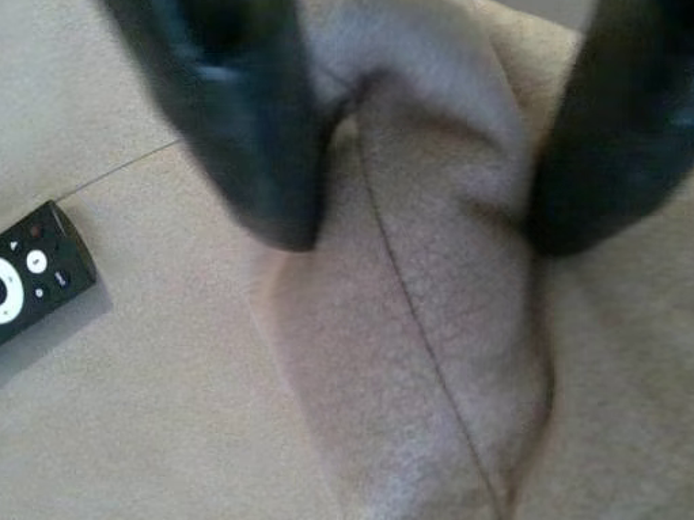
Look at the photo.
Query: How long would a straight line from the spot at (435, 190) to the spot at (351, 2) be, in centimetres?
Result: Roughly 2.9 cm in a straight line.
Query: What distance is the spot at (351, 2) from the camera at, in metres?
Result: Roughly 0.079 m.
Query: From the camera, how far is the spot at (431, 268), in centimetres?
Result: It's 8.1 cm away.
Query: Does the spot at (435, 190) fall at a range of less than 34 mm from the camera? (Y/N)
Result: N
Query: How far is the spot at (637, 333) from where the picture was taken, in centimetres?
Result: That's 8.1 cm.
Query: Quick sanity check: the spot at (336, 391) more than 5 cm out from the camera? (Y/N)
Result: Y
